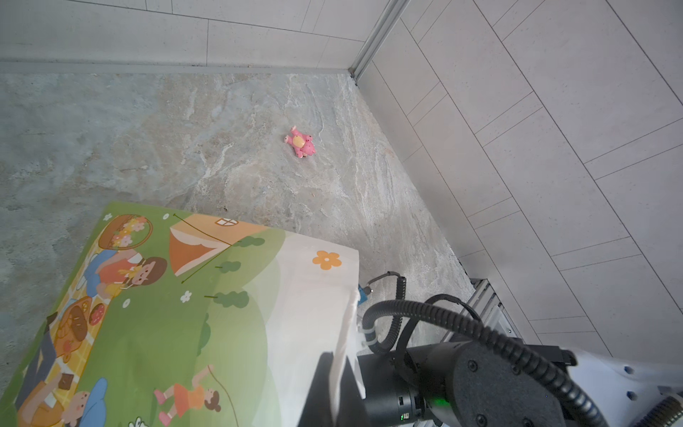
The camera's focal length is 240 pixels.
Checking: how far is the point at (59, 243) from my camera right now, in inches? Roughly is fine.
Roughly 11 inches.
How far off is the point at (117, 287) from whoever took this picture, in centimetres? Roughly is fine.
Roughly 22 centimetres.
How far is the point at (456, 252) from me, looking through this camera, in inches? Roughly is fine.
Roughly 29 inches.
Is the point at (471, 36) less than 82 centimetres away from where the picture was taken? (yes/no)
Yes.
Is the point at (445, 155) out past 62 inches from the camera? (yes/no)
No.
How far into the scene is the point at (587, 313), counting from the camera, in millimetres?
Roughly 555 millimetres.
